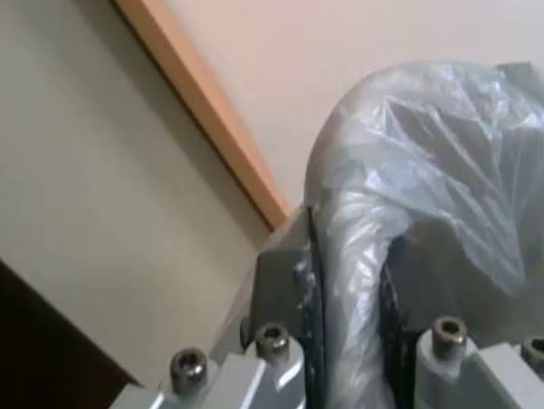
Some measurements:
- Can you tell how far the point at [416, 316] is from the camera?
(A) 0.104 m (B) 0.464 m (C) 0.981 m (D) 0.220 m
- A
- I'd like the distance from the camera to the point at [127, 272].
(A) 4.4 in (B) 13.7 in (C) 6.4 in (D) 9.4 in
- B
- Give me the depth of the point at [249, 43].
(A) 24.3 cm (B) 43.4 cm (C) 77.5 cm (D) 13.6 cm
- B
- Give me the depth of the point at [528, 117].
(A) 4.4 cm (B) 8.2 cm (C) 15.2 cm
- C
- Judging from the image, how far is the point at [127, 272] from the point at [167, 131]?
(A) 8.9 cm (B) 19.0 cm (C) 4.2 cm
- A
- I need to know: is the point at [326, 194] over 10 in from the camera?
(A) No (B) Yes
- A
